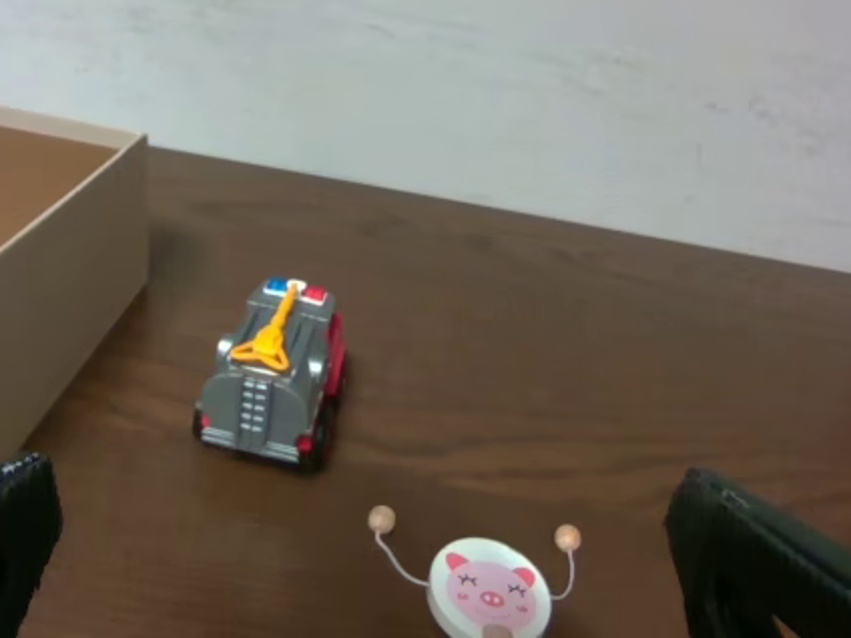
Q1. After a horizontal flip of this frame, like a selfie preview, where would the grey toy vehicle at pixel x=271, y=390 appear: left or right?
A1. right

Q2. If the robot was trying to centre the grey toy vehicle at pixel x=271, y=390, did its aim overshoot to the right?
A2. yes

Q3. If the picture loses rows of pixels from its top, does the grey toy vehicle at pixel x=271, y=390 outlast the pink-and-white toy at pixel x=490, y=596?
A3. no

